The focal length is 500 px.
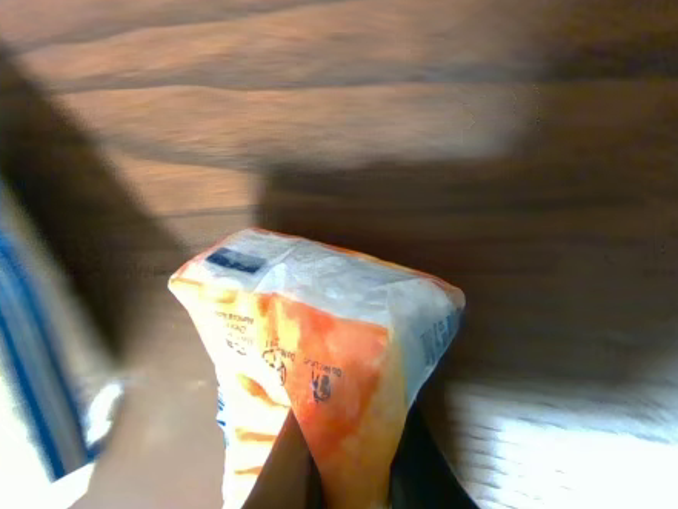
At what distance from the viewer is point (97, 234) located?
0.149 meters

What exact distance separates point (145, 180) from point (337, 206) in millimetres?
58

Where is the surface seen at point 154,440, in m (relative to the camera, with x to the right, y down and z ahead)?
(-0.065, 0.066, 0.175)

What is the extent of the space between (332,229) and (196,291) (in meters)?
0.030

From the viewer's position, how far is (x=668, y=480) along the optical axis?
0.270 ft

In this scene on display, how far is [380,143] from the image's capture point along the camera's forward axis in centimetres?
8.9

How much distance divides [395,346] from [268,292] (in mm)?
25

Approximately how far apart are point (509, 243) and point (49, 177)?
0.137 meters

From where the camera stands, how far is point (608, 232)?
0.074m

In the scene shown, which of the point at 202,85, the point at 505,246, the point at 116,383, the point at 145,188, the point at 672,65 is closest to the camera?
the point at 672,65

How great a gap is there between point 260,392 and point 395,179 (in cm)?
4.8

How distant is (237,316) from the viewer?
0.297 feet

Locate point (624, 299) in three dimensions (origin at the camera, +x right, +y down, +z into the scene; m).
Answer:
(0.044, 0.007, 0.076)

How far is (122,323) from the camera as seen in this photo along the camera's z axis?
0.523 feet

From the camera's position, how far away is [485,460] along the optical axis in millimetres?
101

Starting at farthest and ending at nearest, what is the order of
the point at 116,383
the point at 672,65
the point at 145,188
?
the point at 116,383 → the point at 145,188 → the point at 672,65

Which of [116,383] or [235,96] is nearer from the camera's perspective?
[235,96]

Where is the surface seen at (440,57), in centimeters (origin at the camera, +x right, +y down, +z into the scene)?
(1.6, -3.1, 7.8)

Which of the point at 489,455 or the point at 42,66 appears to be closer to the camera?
the point at 489,455

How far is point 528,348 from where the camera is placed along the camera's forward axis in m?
0.088

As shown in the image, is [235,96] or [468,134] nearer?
[468,134]

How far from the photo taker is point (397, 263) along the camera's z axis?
96mm

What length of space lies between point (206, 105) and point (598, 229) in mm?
80
